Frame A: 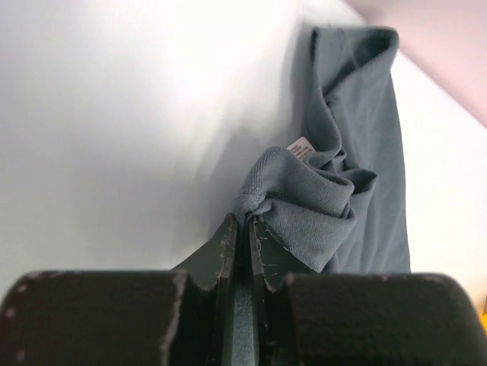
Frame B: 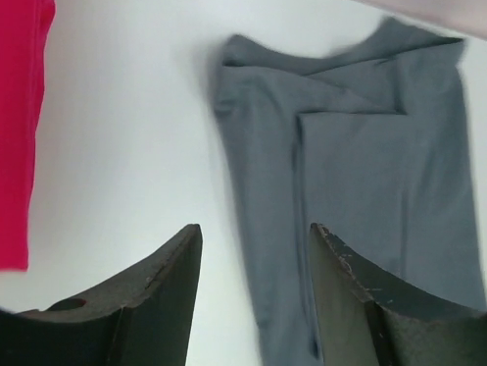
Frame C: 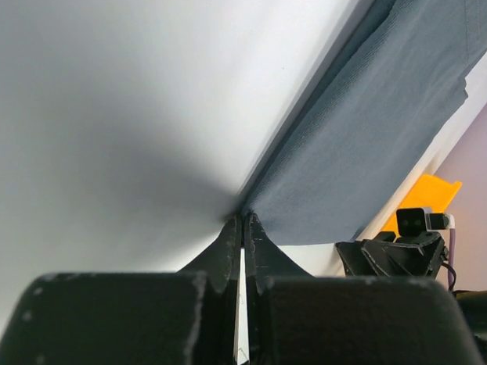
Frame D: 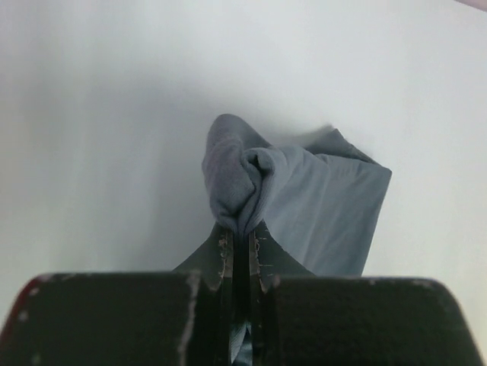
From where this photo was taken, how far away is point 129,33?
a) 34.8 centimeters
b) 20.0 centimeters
b)
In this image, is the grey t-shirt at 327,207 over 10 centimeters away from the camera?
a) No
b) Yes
b)
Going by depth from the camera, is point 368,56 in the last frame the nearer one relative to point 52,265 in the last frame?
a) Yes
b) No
b)
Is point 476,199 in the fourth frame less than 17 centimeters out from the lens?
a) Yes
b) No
b)
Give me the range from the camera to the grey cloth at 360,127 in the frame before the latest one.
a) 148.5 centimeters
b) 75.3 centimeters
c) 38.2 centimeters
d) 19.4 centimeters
d)
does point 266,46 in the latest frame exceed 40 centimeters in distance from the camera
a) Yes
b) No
b)
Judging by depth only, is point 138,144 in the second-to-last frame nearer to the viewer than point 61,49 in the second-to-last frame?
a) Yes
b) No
b)
